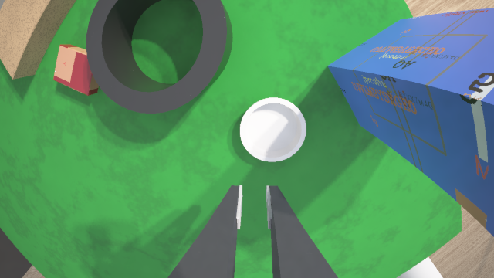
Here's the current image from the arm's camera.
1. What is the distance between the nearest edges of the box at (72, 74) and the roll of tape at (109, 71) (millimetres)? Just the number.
14
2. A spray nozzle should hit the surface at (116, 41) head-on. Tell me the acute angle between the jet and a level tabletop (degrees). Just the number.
0
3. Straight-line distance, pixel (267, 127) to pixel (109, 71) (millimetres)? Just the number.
135
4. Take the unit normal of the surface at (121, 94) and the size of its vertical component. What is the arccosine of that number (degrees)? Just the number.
0
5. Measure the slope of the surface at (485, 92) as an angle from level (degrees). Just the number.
90
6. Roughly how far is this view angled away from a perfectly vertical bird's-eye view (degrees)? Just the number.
19
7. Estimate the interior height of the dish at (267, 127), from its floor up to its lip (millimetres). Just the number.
10
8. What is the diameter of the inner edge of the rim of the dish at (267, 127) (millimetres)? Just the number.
47
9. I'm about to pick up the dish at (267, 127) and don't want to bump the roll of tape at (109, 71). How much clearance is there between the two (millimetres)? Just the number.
35
